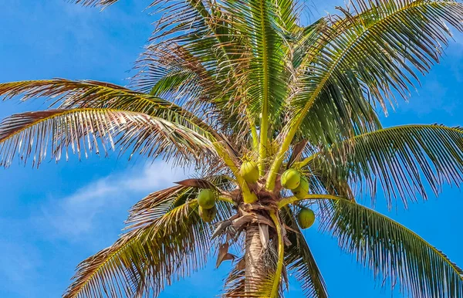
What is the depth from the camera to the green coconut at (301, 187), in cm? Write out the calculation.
Edge pixels: (306, 178), (295, 196)
Actual size across the line of sight ~ 23.2 cm
Apparent size = sqrt((306 - 295)**2 + (196 - 178)**2) = 21 px
Focal length ~ 670 px
Depth = focal length * actual size / apparent size = 670 * 23.2 / 21 = 740.2 cm
